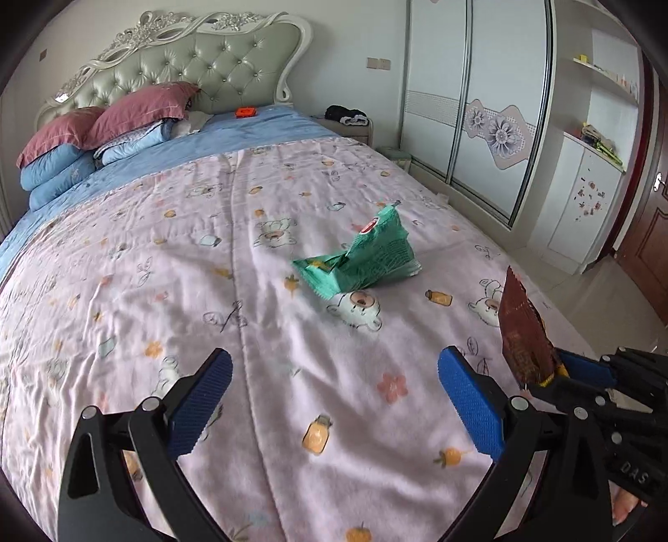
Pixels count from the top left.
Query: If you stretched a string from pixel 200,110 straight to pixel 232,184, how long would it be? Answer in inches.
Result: 53.5 in
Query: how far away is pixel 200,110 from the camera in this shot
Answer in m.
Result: 1.152 m
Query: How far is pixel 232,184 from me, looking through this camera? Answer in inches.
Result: 13.9 in
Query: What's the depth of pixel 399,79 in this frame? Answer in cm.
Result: 149.4 cm
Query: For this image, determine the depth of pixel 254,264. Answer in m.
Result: 0.225 m
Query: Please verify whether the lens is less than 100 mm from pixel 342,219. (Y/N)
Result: N
